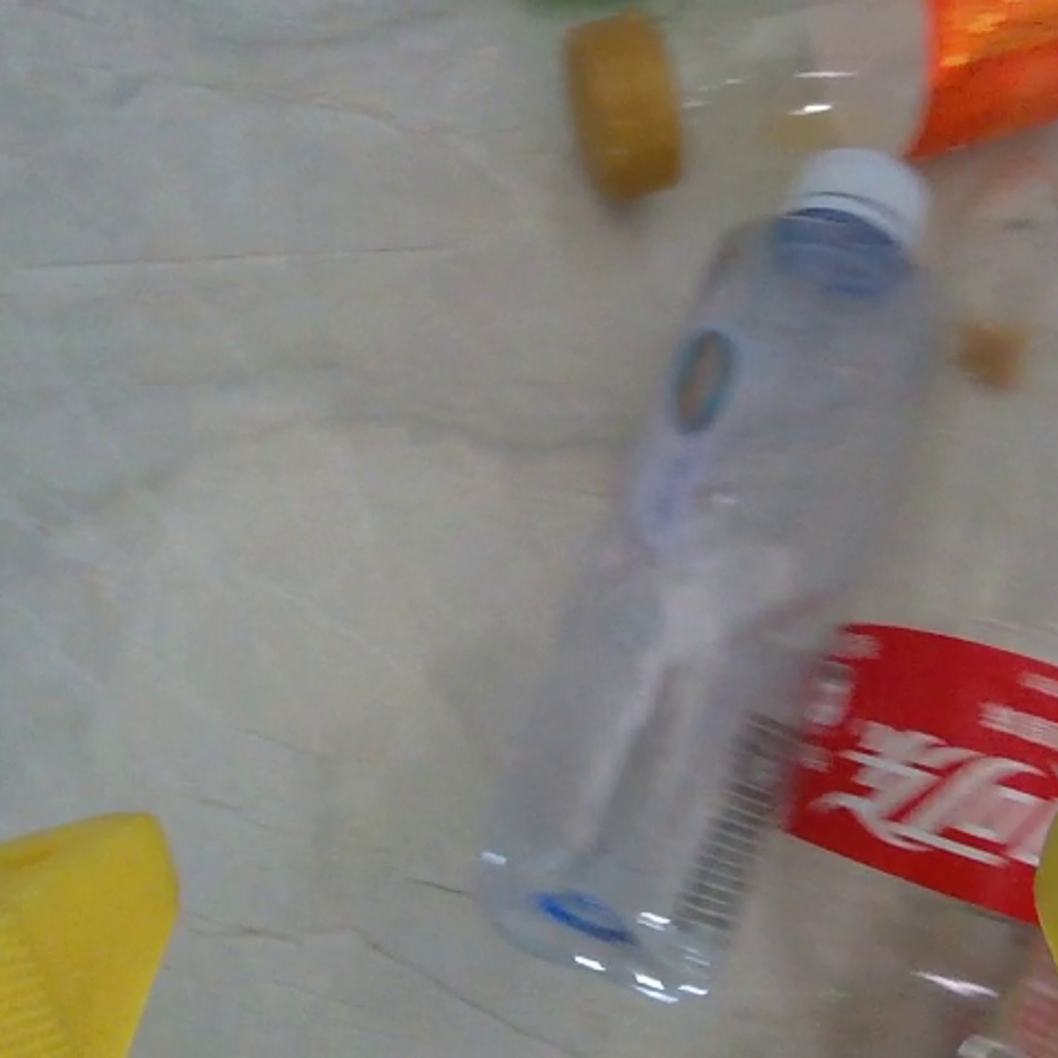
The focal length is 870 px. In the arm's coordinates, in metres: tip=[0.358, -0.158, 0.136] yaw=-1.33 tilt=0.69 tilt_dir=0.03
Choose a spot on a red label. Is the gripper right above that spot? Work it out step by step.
Red label: pixel (946, 750)
Where the gripper would land: (520, 788)
Gap right in the picture: about 0.072 m
Gap up in the picture: about 0.009 m
Picture right, in the arm's axes = (cos(yaw), sin(yaw)) = (cos(-1.33), sin(-1.33)) = (0.238, -0.971)
Picture up, in the arm's axes = (-sin(yaw), cos(yaw)) = (0.971, 0.238)
Move = gap right * picture right + gap up * picture up = 0.072 * (0.238, -0.971) + 0.009 * (0.971, 0.238) = (0.026, -0.068) m
Target = tip + move = (0.358, -0.158) + (0.026, -0.068) = (0.384, -0.226) m
Length of the move = sqrt(0.026^2 + (-0.068)^2) = 0.073 m
Lined up (within 0.02 m)? 0.073 >= 0.02, so no
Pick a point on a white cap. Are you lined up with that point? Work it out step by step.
White cap: pixel (867, 186)
Where the gripper would land: (520, 788)
Gap right in the picture: about 0.073 m
Gap up in the picture: about 0.133 m
Picture right, in the arm's axes = (cos(yaw), sin(yaw)) = (cos(-1.33), sin(-1.33)) = (0.238, -0.971)
Picture up, in the arm's axes = (-sin(yaw), cos(yaw)) = (0.971, 0.238)
Move = gap right * picture right + gap up * picture up = 0.073 * (0.238, -0.971) + 0.133 * (0.971, 0.238) = (0.147, -0.039) m
Target = tip + move = (0.358, -0.158) + (0.147, -0.039) = (0.505, -0.197) m
Length of the move = sqrt(0.147^2 + (-0.039)^2) = 0.152 m
Lined up (within 0.02 m)? 0.152 >= 0.02, so no
